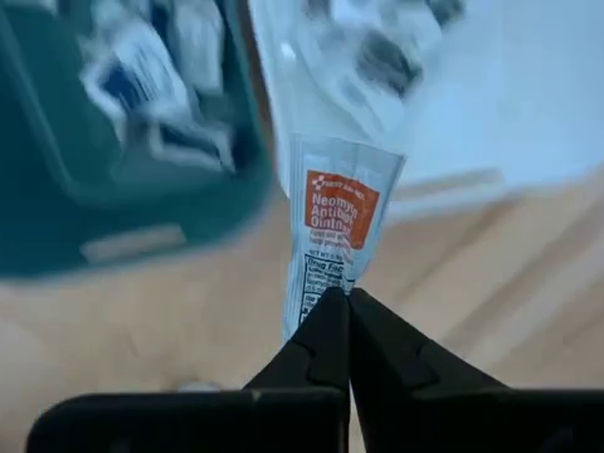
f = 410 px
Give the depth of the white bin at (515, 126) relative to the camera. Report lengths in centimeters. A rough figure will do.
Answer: 23 centimeters.
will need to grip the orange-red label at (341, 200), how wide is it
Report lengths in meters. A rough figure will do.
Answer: 0.02 meters.
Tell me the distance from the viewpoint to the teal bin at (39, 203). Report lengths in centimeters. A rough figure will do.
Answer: 22 centimeters.
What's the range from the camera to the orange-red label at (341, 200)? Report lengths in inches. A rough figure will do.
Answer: 4 inches.
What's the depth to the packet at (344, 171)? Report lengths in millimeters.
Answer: 104 millimeters.
